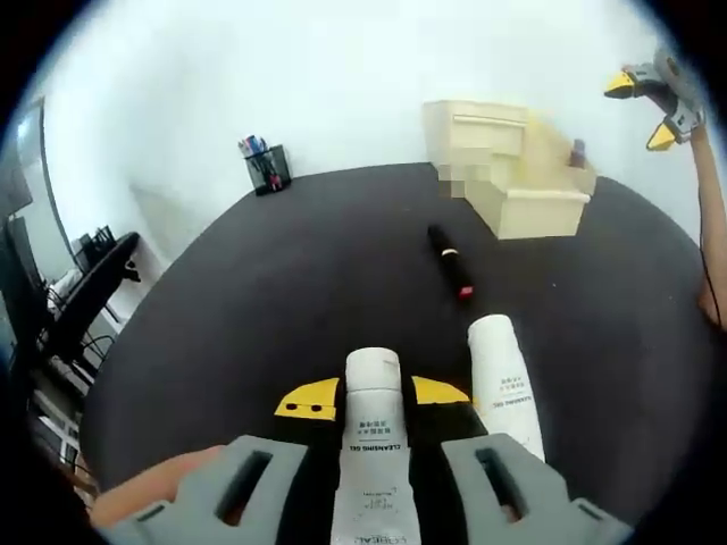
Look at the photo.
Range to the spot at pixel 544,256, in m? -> It's roughly 0.196 m from the lens.
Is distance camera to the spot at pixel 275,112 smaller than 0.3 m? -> No.
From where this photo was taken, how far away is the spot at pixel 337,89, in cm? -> Approximately 42.0 cm.
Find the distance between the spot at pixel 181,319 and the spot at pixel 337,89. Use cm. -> Around 52.8 cm, point to point.
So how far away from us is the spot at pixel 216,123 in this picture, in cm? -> 44.7 cm.
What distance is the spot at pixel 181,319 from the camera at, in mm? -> 189 mm.
